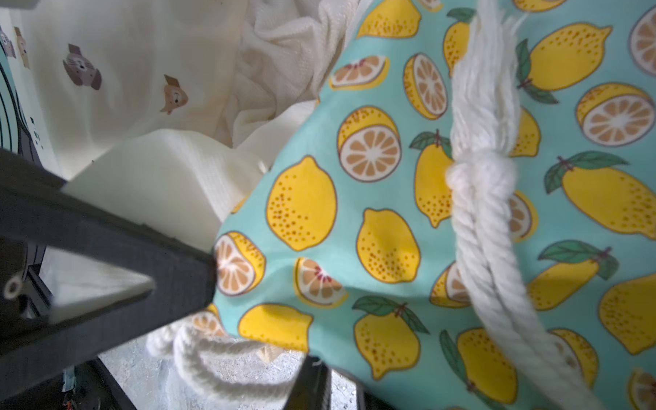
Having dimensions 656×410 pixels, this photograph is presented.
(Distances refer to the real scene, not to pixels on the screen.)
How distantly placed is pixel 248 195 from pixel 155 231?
2.8 cm

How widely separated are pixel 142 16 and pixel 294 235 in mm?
174

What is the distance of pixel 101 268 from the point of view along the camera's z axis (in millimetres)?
68

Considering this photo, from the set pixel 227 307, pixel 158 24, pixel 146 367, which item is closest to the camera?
pixel 227 307

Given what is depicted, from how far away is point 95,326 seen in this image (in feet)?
0.213

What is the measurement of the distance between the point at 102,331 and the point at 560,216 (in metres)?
0.142

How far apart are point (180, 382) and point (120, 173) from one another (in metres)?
0.237

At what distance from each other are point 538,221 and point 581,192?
0.017 m

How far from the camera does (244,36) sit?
17.8 cm

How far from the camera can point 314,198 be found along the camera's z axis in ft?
0.252

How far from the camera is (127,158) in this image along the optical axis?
0.079m

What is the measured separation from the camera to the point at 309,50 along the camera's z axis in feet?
0.571

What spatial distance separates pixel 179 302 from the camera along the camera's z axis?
0.072 metres

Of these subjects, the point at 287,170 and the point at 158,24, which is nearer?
the point at 287,170

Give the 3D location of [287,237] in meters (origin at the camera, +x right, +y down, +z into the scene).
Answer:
(-0.012, 0.009, 0.076)

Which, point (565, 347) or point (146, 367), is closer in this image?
point (565, 347)

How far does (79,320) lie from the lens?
0.064 m

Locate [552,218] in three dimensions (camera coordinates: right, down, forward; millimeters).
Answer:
(77, 4, 82)

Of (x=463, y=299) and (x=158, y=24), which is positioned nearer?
(x=463, y=299)

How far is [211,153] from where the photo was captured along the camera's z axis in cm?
8.8

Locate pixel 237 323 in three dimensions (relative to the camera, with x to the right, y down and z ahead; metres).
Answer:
(-0.027, 0.033, 0.074)

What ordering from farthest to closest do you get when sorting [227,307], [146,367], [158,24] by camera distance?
1. [146,367]
2. [158,24]
3. [227,307]

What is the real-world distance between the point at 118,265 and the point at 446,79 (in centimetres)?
11.5
